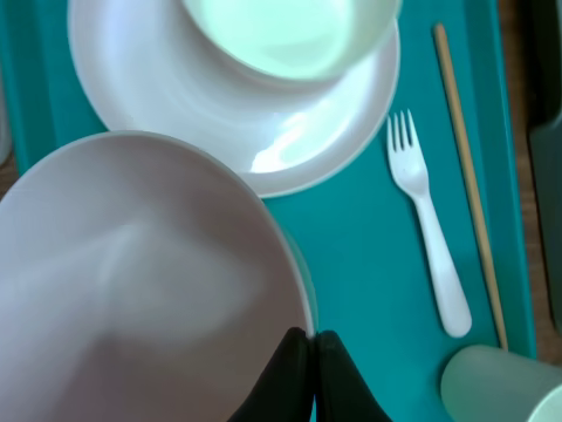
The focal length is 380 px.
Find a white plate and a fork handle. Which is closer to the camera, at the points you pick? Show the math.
White plate: pixel (286, 133), depth ≈ 23.7 cm
Fork handle: pixel (456, 317), depth ≈ 26.4 cm
Depths: 23.7 < 26.4
Answer: white plate
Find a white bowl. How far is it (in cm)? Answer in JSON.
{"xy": [136, 299], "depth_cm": 16.7}
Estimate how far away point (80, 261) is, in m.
0.156
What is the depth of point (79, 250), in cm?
15.4
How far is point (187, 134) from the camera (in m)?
0.227
